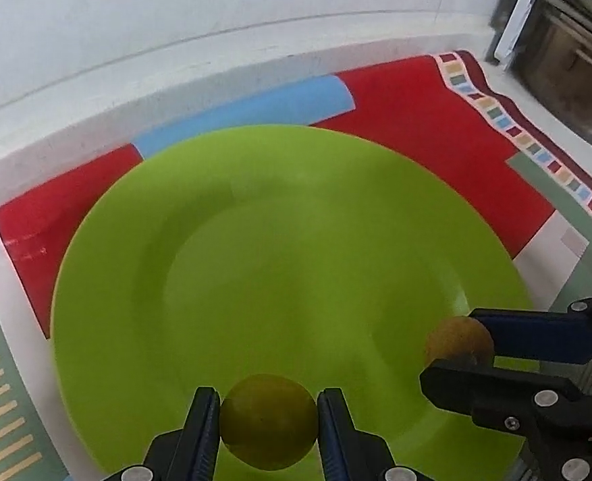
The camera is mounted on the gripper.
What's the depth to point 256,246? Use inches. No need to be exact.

About 8 inches.

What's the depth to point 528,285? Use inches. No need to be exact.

About 9 inches.

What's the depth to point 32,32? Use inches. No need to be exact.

About 6 inches.

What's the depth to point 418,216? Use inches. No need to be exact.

About 9 inches.

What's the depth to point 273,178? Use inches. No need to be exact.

About 9 inches.

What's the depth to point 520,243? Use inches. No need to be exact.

About 10 inches.

